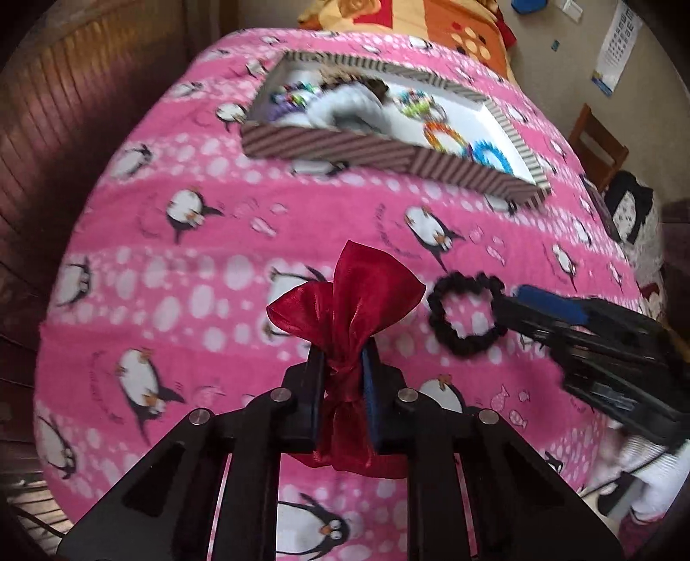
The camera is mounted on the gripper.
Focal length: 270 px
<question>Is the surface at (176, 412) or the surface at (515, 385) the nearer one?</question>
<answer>the surface at (176, 412)</answer>
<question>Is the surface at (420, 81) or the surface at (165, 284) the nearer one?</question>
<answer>the surface at (165, 284)</answer>
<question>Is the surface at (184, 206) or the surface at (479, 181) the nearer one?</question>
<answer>the surface at (184, 206)</answer>
